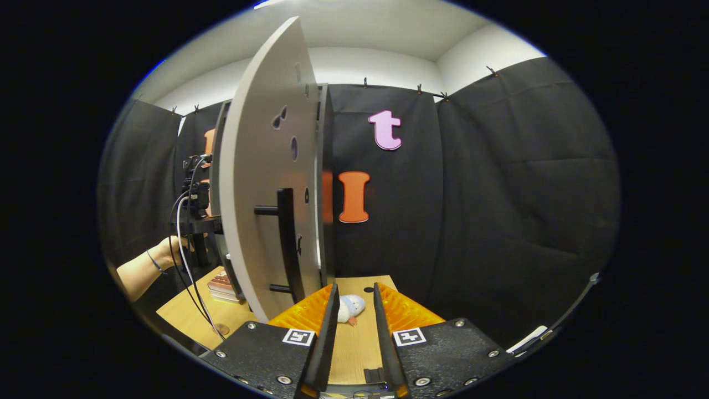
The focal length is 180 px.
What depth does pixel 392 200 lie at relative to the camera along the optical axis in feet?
0.96

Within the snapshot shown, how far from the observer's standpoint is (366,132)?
0.28 meters

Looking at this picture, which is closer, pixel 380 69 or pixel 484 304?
pixel 484 304

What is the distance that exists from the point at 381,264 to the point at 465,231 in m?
0.16

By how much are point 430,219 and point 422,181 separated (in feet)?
0.26

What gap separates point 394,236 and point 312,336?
27.4 centimetres

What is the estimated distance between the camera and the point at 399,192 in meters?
0.29

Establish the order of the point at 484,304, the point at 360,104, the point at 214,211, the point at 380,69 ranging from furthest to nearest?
the point at 380,69 → the point at 360,104 → the point at 484,304 → the point at 214,211

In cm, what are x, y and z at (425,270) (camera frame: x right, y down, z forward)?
(13.8, 14.9, 31.2)

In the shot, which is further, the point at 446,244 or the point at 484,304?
the point at 446,244

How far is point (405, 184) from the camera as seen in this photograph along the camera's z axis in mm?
291

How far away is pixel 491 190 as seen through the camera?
0.673 feet

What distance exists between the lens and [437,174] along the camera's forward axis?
11.52 inches

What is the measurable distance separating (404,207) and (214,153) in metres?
0.28

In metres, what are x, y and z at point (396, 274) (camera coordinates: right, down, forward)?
(0.077, 0.151, 0.309)

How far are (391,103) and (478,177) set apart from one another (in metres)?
0.21

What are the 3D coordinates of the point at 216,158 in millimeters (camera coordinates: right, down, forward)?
(-132, -49, 126)

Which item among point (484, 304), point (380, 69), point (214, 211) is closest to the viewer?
point (214, 211)

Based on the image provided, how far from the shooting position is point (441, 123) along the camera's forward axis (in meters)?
0.29

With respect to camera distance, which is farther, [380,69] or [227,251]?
[380,69]

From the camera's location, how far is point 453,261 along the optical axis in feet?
0.89

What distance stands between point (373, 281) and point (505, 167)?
0.943 ft

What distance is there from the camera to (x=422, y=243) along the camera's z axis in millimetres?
305
